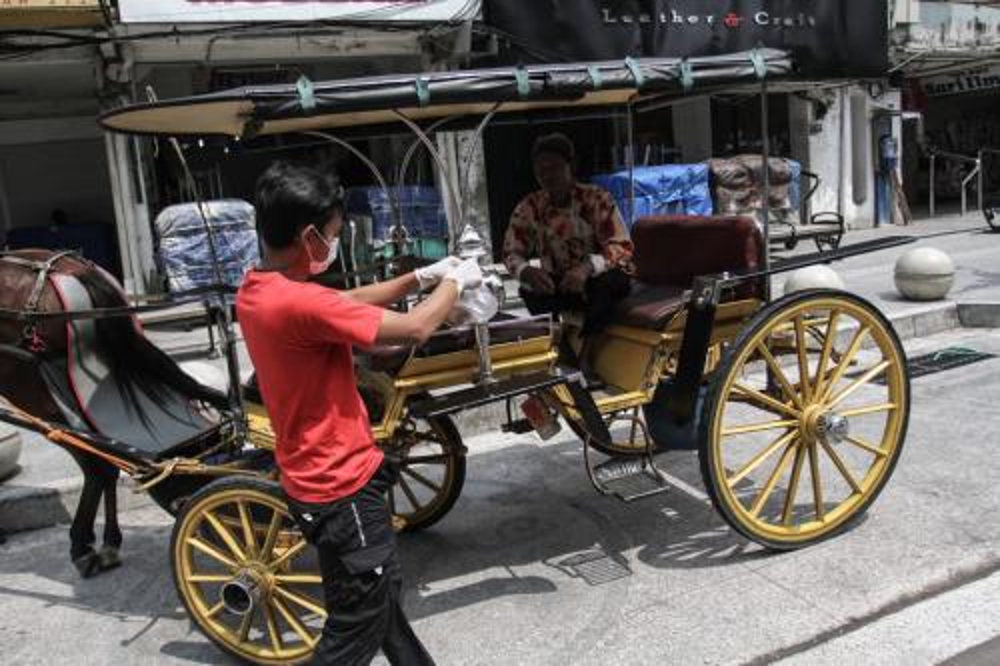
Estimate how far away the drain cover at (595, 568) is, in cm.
403.1
